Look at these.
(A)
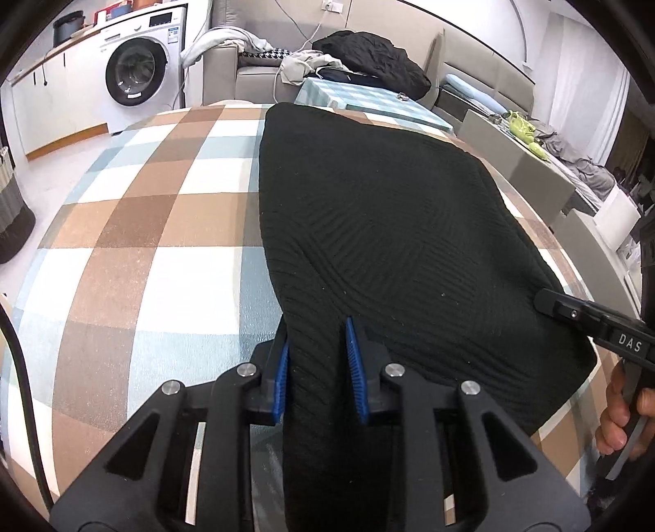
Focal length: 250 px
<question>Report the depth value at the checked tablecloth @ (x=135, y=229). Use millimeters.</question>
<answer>about 159 mm</answer>
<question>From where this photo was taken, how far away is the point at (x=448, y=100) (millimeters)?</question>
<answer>about 2048 mm</answer>
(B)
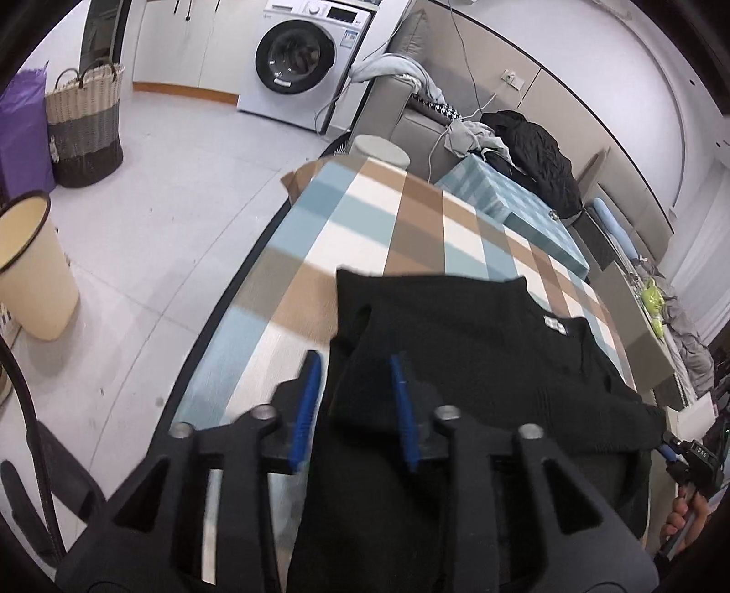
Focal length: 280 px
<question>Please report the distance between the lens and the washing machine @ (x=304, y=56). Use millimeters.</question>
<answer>about 1306 mm</answer>
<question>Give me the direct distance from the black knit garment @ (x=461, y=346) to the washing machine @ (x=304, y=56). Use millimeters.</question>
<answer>about 1923 mm</answer>
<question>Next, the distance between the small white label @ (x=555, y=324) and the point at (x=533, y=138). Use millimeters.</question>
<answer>about 1691 mm</answer>
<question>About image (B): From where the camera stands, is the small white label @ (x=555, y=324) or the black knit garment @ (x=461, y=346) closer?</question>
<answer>the black knit garment</answer>
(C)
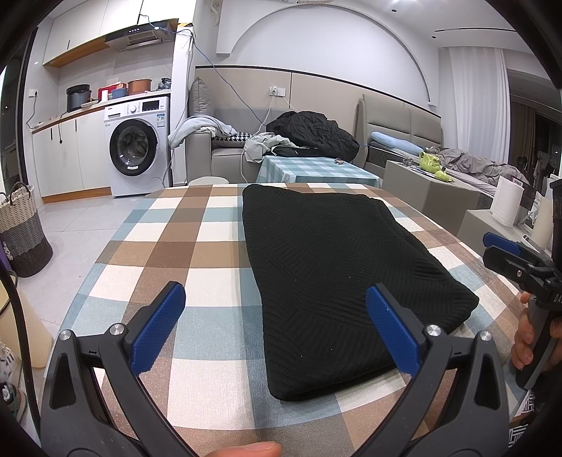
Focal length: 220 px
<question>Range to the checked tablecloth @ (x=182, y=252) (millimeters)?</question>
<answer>about 288 mm</answer>
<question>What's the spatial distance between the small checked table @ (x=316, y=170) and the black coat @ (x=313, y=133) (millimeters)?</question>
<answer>about 745 mm</answer>
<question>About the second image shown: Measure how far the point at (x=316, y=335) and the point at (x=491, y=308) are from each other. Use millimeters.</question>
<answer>about 173 mm</answer>
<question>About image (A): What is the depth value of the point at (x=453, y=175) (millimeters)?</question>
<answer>about 219 mm</answer>
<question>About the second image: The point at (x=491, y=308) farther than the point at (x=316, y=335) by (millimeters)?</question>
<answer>about 56 mm</answer>
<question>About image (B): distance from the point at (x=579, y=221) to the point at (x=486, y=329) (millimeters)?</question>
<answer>about 2899 mm</answer>
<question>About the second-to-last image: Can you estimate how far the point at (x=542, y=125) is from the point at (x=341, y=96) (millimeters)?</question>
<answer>about 1858 mm</answer>
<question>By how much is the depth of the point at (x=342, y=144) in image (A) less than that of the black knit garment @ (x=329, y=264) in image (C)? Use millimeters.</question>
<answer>61 mm</answer>
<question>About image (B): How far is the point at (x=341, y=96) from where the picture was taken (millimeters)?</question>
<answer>about 1497 mm</answer>
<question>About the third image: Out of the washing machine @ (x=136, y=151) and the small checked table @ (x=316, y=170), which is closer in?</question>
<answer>the small checked table</answer>
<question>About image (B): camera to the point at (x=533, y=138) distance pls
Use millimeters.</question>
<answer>about 1356 mm</answer>
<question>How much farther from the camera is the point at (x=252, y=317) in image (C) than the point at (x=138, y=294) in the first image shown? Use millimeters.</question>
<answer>77 mm</answer>
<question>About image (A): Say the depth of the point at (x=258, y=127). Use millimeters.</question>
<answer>about 310 mm</answer>
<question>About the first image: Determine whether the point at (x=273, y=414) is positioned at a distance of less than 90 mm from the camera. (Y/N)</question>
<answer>Y</answer>
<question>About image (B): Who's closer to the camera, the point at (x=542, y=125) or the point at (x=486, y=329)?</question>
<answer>the point at (x=486, y=329)</answer>
